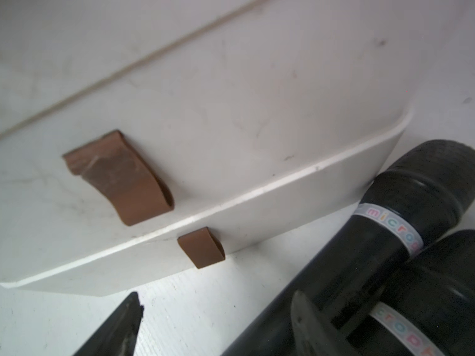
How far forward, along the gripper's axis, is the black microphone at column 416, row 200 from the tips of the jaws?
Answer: 31 millimetres
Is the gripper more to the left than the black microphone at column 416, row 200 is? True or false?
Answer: true
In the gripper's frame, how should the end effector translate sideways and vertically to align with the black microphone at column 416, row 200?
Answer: 104 millimetres to the right and 33 millimetres up
